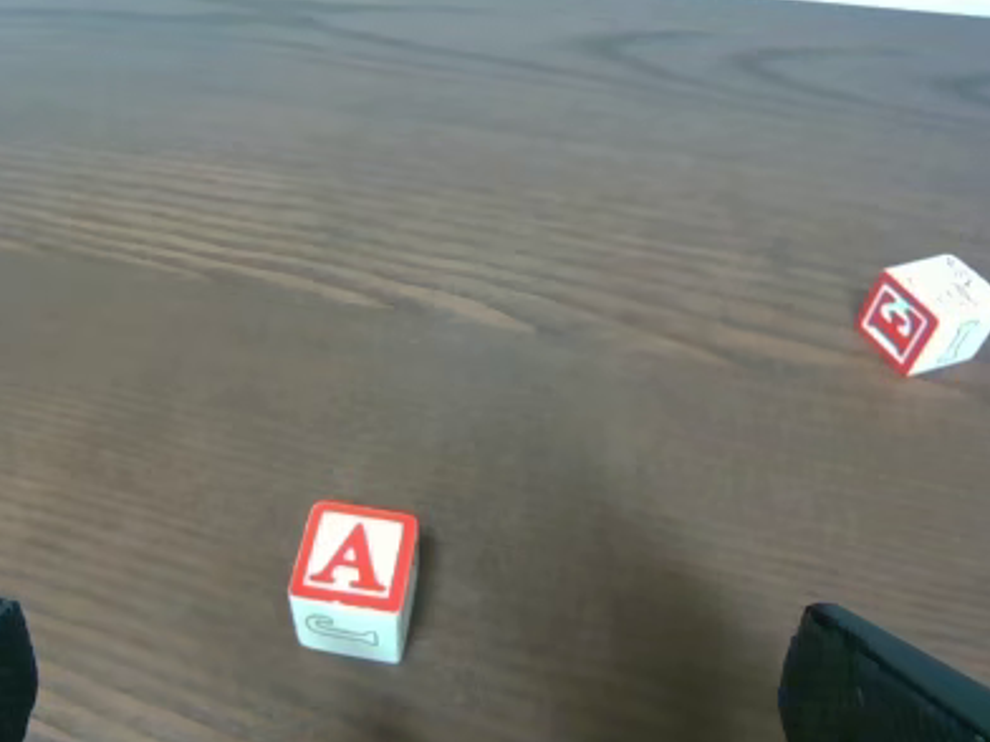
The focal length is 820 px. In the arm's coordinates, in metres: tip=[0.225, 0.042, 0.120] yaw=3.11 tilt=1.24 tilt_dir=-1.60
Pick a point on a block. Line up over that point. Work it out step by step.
Block: at (352, 591)
Where the gripper would land: below the image
Gap right in the image ≈ -0.012 m
Gap up in the image ≈ 0.063 m
Image right, in the arm's axes = (cos(yaw), sin(yaw)) = (cos(3.11), sin(3.11)) = (-1.000, 0.032)
Image up, in the arm's axes = (-sin(yaw), cos(yaw)) = (-0.032, -1.000)
Move = gap right · image right + gap up · image up = -0.012 · (-1.000, 0.032) + 0.063 · (-0.032, -1.000) = (0.010, -0.063) m
New position = tip + move = (0.225, 0.042) + (0.010, -0.063) = (0.235, -0.021) m
Length of the move = √(0.010² + (-0.063)²) = 0.064 m
Lined up before moving (within 0.02 m)? 0.064 ≥ 0.02, so no
